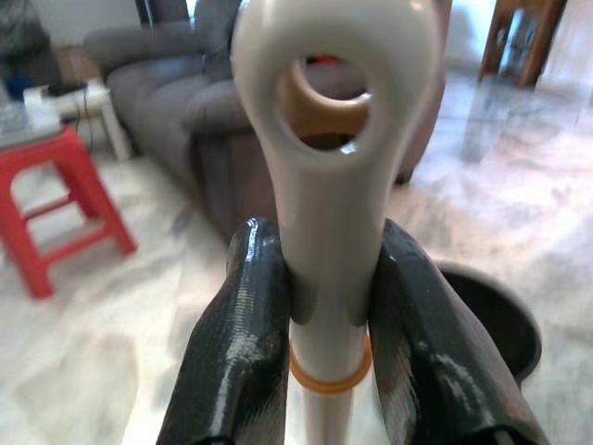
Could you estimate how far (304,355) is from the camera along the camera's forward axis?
3.79 inches

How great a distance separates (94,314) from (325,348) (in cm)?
115.2

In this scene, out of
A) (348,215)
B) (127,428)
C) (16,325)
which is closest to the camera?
(348,215)

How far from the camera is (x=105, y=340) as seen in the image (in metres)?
0.988

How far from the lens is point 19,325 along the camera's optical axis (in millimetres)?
1042

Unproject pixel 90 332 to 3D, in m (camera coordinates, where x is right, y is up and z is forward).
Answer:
(-0.556, -0.298, 1.013)

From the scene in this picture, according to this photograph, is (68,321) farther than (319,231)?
Yes

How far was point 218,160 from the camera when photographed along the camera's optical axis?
0.973m

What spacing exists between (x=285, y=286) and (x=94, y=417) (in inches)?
38.31

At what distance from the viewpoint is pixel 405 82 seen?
83 mm

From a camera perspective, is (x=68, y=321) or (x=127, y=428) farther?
(x=68, y=321)

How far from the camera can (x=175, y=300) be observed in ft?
3.583

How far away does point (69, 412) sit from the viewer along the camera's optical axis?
845 millimetres

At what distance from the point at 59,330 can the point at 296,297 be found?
117.5 cm

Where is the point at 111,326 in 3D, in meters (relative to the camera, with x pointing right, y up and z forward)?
(-0.505, -0.286, 1.024)

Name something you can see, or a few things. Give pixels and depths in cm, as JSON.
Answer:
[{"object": "broom handle", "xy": [333, 185], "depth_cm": 6.3}]

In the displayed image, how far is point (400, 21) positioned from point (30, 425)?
1.077 metres

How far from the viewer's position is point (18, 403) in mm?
865
